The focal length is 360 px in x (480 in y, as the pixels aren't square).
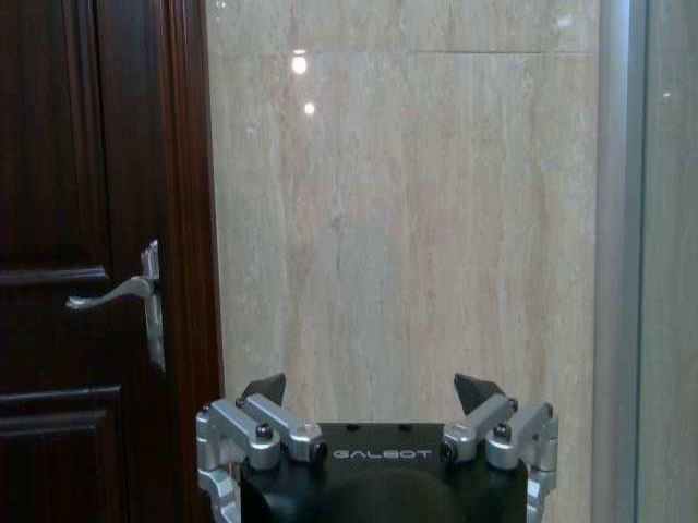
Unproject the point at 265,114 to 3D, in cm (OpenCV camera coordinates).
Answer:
(-11.1, -14.2, 43.9)

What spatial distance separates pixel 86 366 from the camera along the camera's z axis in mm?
534

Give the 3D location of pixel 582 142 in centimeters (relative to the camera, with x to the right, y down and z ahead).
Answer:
(31.3, -12.7, 47.6)

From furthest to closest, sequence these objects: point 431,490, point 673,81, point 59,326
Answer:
point 59,326 > point 673,81 > point 431,490

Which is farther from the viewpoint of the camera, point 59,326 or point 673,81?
point 59,326

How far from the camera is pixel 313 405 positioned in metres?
0.47

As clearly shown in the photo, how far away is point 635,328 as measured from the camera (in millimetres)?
457

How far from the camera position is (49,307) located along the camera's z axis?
0.52 metres

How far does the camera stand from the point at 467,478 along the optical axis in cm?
12.1

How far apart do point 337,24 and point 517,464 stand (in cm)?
42.9

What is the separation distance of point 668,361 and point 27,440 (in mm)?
950

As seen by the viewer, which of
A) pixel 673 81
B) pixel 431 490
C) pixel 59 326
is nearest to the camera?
pixel 431 490

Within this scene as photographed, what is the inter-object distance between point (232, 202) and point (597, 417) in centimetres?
54.6

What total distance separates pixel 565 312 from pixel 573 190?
127 millimetres

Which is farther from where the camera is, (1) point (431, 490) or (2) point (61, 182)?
(2) point (61, 182)

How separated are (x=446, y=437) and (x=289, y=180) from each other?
14.24 inches

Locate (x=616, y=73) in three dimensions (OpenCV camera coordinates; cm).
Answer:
(34.3, -18.8, 45.5)

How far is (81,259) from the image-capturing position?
52.4 centimetres

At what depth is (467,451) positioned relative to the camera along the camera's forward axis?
0.417 ft

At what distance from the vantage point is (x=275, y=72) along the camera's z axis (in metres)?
0.44

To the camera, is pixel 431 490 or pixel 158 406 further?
pixel 158 406

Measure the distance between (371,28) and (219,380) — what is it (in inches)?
15.13

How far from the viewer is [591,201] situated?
18.99 inches
